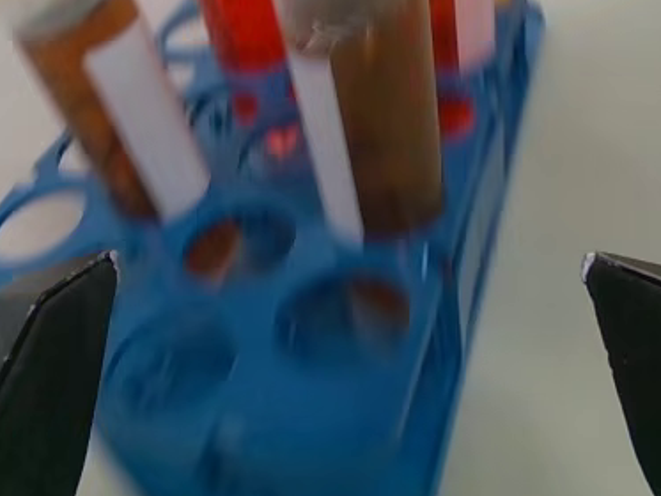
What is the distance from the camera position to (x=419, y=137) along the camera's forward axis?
0.137 metres

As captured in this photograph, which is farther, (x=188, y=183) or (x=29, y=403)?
(x=188, y=183)

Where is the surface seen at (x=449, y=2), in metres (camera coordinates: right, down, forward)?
(0.030, -0.063, 0.180)

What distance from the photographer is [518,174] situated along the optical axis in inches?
9.51

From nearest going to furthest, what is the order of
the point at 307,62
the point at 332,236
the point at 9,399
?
the point at 9,399 < the point at 307,62 < the point at 332,236

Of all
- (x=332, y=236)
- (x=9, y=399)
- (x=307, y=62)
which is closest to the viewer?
(x=9, y=399)

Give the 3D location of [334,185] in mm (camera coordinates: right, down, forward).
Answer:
(1, -13, 143)

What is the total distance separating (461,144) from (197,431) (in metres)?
0.092

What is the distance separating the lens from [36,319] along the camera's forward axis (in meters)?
0.073

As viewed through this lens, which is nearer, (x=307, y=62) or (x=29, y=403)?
(x=29, y=403)

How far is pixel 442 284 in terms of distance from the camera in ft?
0.487

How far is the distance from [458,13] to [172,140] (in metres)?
0.081

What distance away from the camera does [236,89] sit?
0.212 meters

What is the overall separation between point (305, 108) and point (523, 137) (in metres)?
0.142

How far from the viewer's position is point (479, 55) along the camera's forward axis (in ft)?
0.632

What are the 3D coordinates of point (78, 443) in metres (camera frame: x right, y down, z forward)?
(-0.031, 0.024, 0.084)

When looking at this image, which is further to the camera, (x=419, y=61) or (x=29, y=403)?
(x=419, y=61)

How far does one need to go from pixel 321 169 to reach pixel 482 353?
0.078 metres

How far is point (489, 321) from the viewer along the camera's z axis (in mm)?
198

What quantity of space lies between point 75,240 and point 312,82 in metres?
0.084

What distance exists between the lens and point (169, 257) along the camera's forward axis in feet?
0.541

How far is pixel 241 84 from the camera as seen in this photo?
0.213 metres

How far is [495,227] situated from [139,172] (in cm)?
11.3
